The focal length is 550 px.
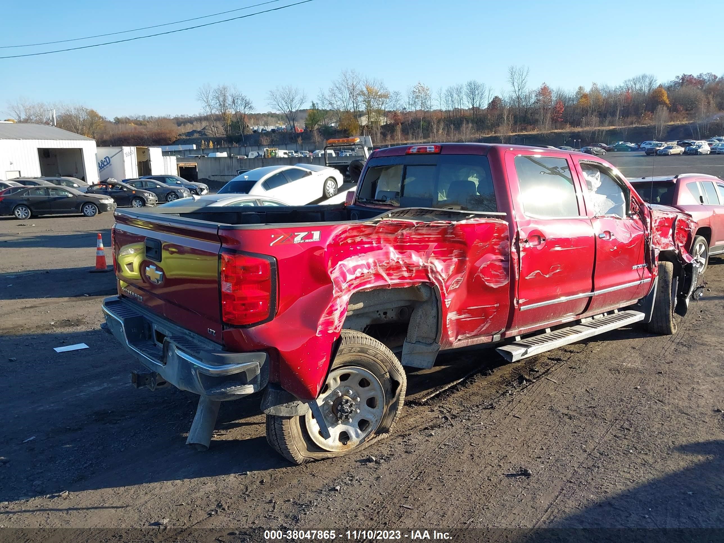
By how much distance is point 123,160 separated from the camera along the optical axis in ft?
154

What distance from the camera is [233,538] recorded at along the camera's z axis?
295cm

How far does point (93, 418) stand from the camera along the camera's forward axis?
4.47 m

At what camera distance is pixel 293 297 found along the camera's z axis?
3236 millimetres

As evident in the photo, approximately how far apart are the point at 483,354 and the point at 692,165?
3282 cm

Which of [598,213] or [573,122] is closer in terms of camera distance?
[598,213]

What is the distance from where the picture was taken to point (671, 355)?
5.86m

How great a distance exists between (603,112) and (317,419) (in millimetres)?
64007

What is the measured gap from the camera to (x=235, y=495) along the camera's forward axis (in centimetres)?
337

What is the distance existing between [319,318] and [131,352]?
1.56m

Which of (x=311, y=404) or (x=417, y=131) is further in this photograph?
(x=417, y=131)

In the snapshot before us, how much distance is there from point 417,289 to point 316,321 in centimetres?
98

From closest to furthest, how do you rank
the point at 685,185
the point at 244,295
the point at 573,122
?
the point at 244,295 < the point at 685,185 < the point at 573,122

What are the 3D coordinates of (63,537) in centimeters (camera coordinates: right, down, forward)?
(-162, 144, 297)

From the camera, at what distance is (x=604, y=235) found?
17.4 feet

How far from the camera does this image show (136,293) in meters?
4.28

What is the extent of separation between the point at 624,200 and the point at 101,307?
6903 mm

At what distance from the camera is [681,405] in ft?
15.1

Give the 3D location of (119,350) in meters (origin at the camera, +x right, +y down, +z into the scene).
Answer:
(-2.74, 0.89, 6.18)

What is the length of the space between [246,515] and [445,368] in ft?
9.55

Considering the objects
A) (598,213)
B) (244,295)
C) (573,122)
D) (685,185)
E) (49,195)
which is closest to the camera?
(244,295)

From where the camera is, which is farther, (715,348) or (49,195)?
(49,195)

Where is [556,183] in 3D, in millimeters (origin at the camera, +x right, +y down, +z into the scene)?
(1795, -814, 5047)
